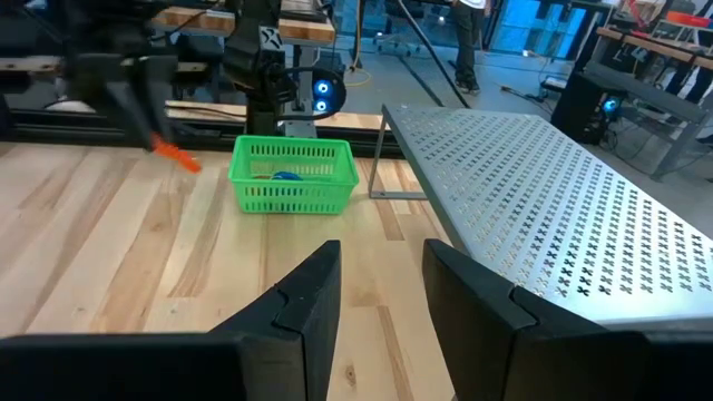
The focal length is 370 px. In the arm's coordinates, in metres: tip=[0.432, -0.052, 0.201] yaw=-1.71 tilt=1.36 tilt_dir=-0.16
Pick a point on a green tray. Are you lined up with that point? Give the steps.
Green tray: pixel (318, 159)
Spot straight below the gripper: below the image
Offset right in the image: about -0.049 m
Offset up in the image: about 0.389 m
Image right, in the arm's axes = (cos(yaw), sin(yaw)) = (cos(-1.71), sin(-1.71)) = (-0.139, -0.990)
Image up, in the arm's axes = (-sin(yaw), cos(yaw)) = (0.990, -0.139)
Move = offset right * image right + offset up * image up = -0.049 * (-0.139, -0.990) + 0.389 * (0.990, -0.139) = (0.392, -0.006) m
Target = tip + move = (0.432, -0.052) + (0.392, -0.006) = (0.824, -0.058) m
Length of the move = sqrt(0.392^2 + (-0.006)^2) = 0.392 m
Lined up (within 0.02 m)? 0.392 >= 0.02, so no
